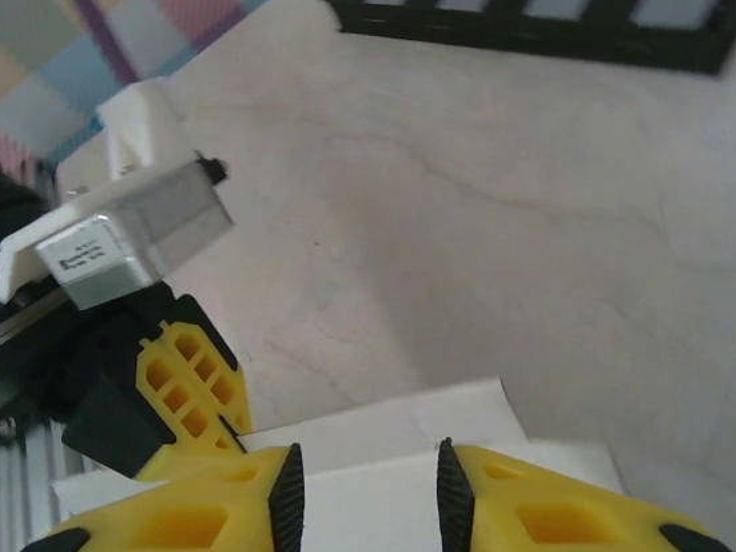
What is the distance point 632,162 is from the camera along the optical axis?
1.172ft

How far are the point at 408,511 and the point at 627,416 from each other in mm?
157

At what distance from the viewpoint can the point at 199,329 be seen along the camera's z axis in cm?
21.3

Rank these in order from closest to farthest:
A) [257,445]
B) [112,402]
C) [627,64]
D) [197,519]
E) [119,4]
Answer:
[197,519]
[112,402]
[257,445]
[627,64]
[119,4]

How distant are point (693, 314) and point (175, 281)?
0.408 metres

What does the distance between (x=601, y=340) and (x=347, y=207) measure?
8.75 inches

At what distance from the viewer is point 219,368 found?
0.215m

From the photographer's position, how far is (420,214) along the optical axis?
1.336 ft

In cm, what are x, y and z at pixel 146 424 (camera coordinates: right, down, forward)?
(-7.7, 5.2, 18.1)

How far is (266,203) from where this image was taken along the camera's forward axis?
0.480 metres

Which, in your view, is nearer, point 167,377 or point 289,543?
point 289,543

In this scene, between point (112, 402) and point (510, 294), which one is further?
point (510, 294)

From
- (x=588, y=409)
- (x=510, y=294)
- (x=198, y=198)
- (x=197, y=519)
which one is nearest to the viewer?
(x=197, y=519)

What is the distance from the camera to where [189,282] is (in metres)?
0.475

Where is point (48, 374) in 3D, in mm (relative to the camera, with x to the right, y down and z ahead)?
(-114, 35, 184)

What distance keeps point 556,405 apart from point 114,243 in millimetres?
260

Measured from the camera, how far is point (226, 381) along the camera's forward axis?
21.7 centimetres

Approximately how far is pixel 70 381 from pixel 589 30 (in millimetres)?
394

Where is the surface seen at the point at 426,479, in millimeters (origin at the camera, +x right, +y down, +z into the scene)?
(22, 75, 192)

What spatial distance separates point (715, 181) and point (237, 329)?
355 millimetres

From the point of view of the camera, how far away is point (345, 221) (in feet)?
1.423

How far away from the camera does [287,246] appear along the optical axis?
446 millimetres
